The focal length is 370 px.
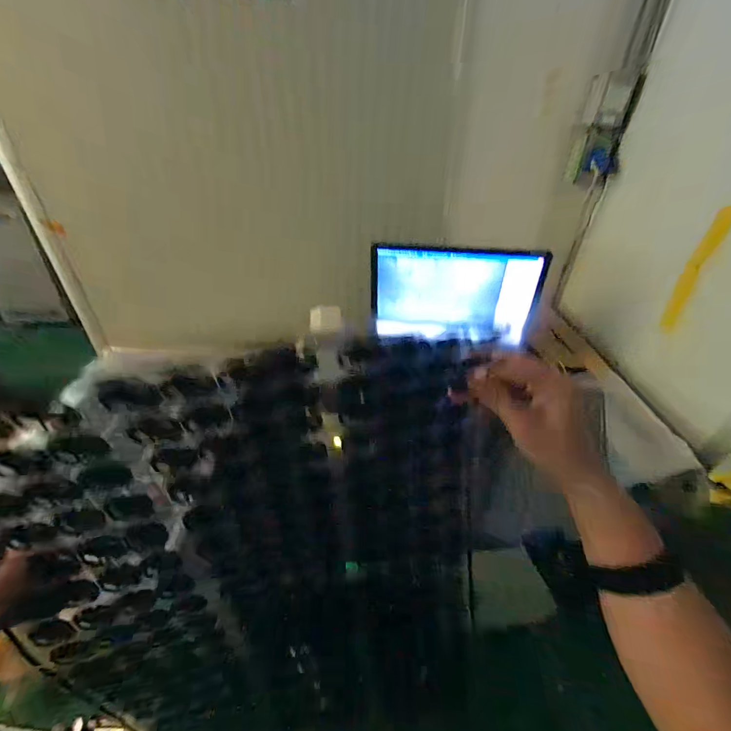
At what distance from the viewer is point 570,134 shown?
45.63 inches

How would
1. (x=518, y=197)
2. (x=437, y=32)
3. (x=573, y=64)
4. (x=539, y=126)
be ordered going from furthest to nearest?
(x=518, y=197)
(x=539, y=126)
(x=573, y=64)
(x=437, y=32)

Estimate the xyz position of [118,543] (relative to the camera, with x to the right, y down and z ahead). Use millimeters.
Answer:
(-184, 133, 275)

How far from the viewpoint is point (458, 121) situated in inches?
44.92

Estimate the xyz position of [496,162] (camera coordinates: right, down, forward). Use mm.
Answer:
(473, -727, 1322)

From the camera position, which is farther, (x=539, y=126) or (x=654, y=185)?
(x=539, y=126)

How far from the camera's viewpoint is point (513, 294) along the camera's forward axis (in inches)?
39.21

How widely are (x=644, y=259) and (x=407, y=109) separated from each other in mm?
846

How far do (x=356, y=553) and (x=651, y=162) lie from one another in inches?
52.73

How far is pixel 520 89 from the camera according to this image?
1.187 m

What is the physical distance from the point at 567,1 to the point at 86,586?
159.7cm

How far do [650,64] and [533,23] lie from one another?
351 mm

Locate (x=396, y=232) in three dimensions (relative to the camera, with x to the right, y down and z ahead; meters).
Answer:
(0.117, -0.480, 1.335)

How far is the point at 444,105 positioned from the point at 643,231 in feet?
2.327

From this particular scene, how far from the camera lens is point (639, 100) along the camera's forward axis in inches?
42.57

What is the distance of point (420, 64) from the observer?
102.2cm

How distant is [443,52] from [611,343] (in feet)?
3.405

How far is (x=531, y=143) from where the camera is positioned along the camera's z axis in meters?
1.240

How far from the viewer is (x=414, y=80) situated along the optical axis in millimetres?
1049

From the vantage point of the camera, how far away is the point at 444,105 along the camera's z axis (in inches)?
43.37

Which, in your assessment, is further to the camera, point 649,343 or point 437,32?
point 649,343

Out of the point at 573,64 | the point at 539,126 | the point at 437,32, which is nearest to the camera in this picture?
the point at 437,32
